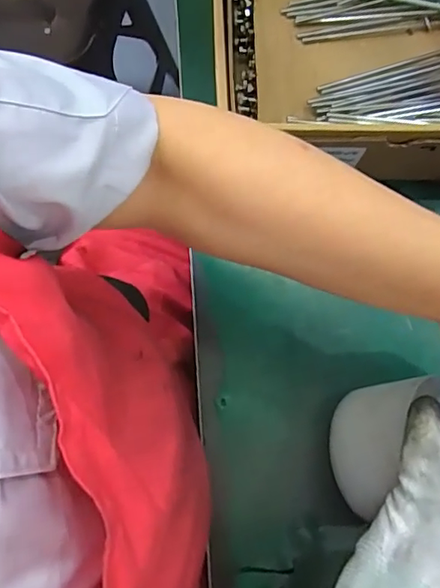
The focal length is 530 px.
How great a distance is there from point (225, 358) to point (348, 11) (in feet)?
1.052

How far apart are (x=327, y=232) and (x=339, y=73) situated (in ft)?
0.815

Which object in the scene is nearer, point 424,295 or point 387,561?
point 424,295

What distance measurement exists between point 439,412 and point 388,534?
7.0 centimetres

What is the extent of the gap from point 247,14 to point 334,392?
0.335 metres

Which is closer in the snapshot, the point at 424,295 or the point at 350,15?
the point at 424,295

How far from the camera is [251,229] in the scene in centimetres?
26.2

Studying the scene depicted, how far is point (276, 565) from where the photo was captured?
1.315 feet

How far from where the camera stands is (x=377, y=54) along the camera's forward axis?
438 millimetres

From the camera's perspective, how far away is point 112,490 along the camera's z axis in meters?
0.194

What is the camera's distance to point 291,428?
42.0 cm

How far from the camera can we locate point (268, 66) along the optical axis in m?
0.427

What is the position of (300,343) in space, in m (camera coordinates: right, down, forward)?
(0.065, 0.038, 0.429)

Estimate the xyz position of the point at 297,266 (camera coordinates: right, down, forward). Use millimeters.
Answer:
(41, -15, 274)

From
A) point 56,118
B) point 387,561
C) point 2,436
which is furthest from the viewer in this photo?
point 387,561

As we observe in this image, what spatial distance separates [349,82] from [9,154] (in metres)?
0.324

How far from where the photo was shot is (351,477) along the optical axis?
13.99 inches

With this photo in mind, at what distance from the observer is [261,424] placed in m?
0.419

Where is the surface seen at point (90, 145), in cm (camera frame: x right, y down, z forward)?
(-5.6, -6.4, 22.3)

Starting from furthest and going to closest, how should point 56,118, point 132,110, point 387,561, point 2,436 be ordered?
point 387,561 → point 132,110 → point 56,118 → point 2,436

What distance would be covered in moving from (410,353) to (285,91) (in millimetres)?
237

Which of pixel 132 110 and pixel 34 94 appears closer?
pixel 34 94

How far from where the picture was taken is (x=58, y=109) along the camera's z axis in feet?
0.698
